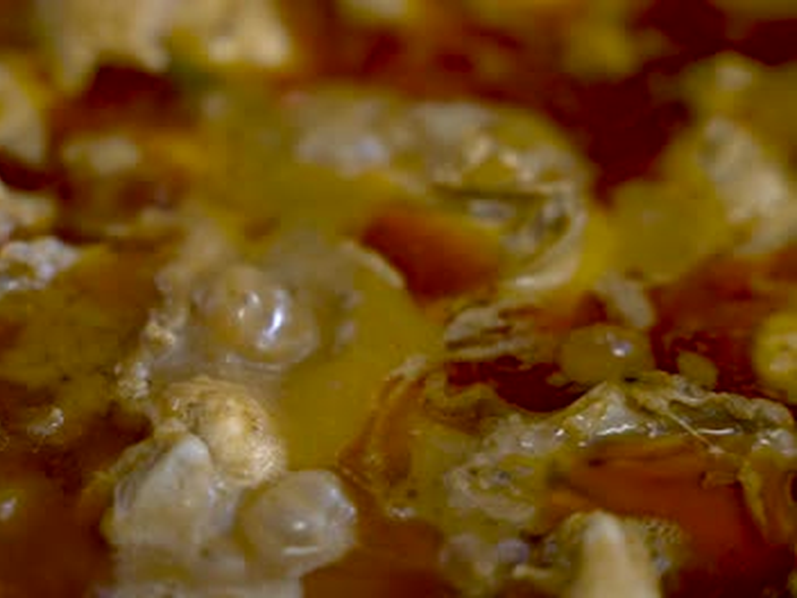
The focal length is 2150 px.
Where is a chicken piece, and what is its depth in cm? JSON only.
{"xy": [460, 173], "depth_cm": 33.0}
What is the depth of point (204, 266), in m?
0.314
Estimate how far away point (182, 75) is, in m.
0.351
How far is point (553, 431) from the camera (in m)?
0.288
